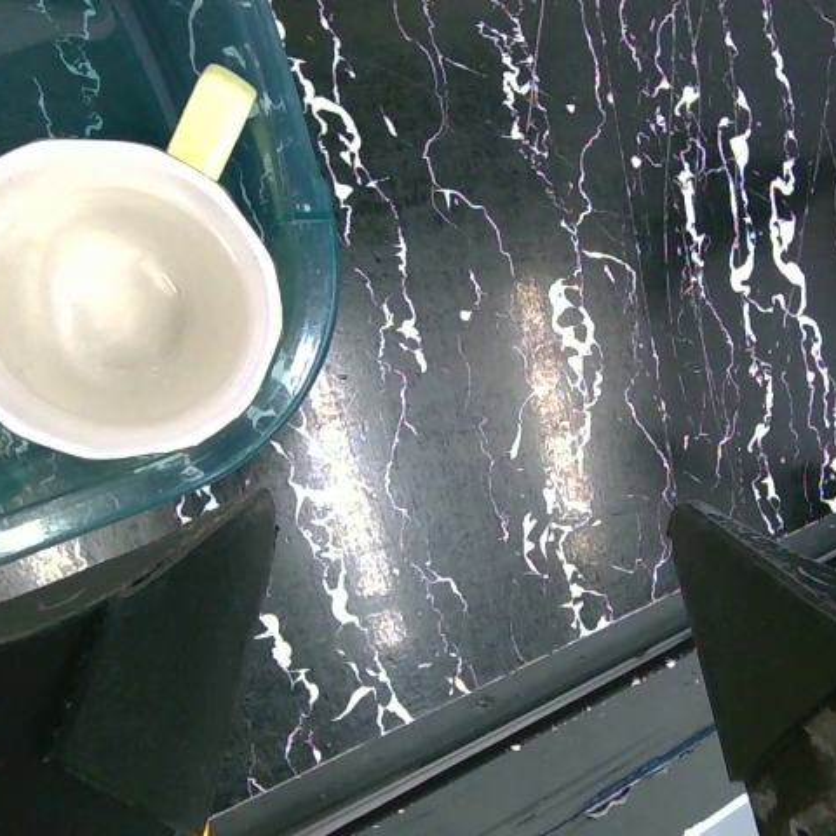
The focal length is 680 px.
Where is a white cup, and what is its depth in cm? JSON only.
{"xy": [105, 300], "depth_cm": 25.4}
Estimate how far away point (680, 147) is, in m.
0.392
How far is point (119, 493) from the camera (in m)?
0.207
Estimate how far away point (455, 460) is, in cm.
34.9
